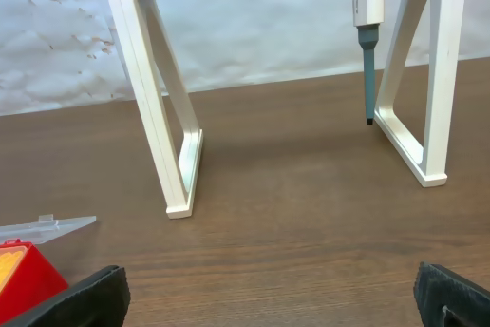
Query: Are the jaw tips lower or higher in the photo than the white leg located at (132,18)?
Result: lower
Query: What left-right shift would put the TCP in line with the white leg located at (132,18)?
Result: 0.123 m to the left
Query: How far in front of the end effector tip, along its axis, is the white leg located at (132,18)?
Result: 0.216 m
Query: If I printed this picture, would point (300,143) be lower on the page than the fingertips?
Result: no
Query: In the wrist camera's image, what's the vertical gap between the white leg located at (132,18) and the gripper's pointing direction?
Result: 0.065 m up
